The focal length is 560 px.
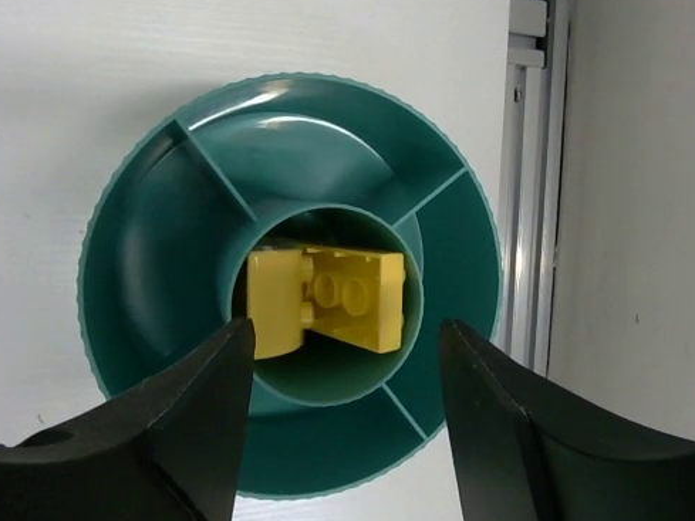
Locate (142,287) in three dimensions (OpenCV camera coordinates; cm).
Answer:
(-8.9, 1.2, 24.3)

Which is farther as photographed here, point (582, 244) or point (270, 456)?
point (582, 244)

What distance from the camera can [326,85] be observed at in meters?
0.193

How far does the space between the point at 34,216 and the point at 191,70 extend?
0.318ft

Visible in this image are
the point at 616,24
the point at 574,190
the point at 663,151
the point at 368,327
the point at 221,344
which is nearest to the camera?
the point at 221,344

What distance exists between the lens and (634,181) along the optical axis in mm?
309

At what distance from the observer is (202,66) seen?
26.2 cm

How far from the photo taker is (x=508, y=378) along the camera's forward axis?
0.098 m

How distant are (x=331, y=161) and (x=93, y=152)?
10.9cm

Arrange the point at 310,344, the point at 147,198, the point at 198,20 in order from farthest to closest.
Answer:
1. the point at 198,20
2. the point at 147,198
3. the point at 310,344

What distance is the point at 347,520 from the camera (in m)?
0.311

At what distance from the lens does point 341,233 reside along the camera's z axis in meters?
0.202

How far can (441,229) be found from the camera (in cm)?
24.0

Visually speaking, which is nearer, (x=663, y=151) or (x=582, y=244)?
(x=663, y=151)

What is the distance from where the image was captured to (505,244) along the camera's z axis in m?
0.334

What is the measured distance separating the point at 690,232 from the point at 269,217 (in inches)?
8.78

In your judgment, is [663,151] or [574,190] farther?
[574,190]

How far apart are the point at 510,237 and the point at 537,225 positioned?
0.074 ft

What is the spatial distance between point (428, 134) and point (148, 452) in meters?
0.158

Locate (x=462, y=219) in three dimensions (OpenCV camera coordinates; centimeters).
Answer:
(4.6, -1.7, 22.2)

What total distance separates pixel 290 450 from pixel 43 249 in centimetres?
14.3

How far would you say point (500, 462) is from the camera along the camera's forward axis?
8.9 cm

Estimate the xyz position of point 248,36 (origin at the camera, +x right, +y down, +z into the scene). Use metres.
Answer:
(-0.048, -0.108, 0.266)
